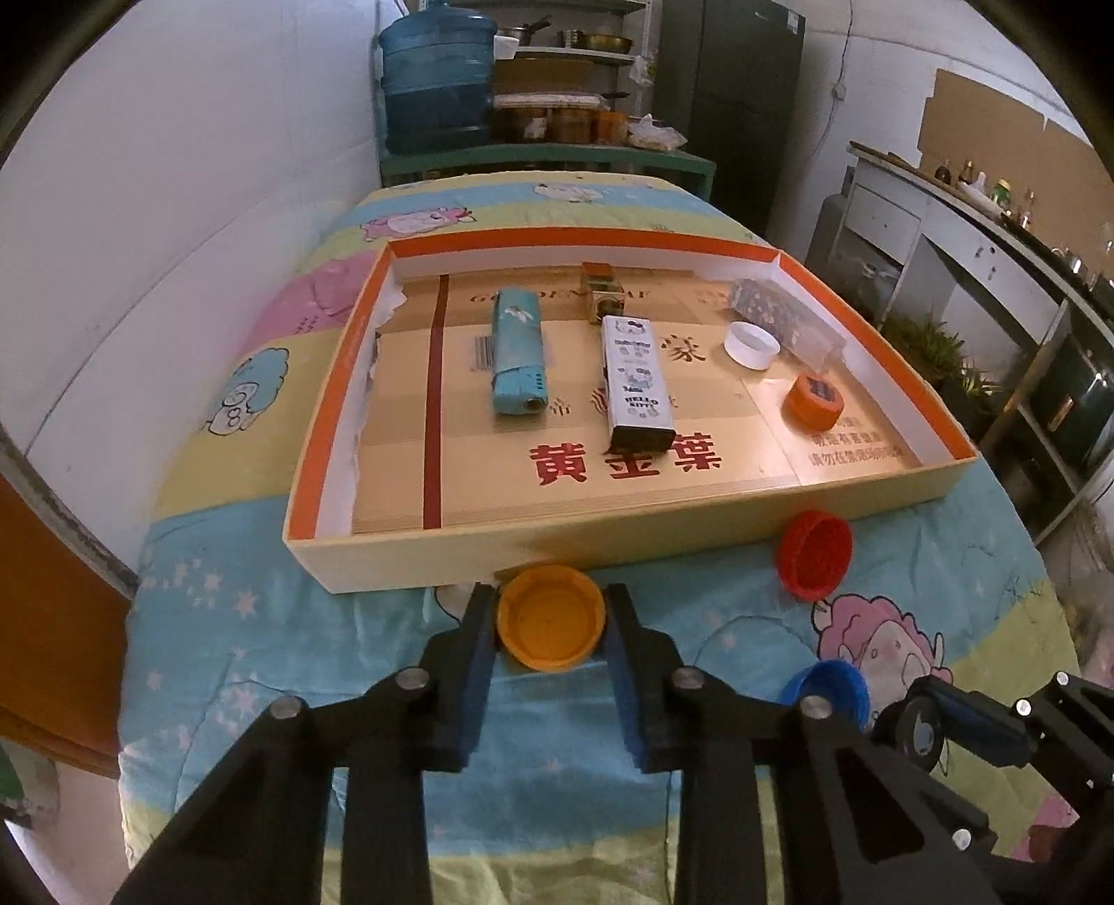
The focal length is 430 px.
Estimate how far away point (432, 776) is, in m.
0.092
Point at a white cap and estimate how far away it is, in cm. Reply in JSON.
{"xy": [750, 345], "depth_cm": 19.8}
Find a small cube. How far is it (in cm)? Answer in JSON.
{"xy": [603, 293], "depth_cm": 20.0}
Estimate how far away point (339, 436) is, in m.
0.144
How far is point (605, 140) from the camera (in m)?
0.792
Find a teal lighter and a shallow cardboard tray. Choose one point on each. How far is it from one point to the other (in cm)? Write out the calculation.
Teal lighter: pixel (516, 356), depth: about 17.3 cm
Shallow cardboard tray: pixel (390, 551), depth: about 10.4 cm
Offset across the image: about 7.6 cm
Depth offset = 17.3 - 10.4 = 6.9 cm
Distance = sqrt(offset across the image^2 + depth offset^2) = sqrt(7.6^2 + 6.9^2) = 10.3 cm
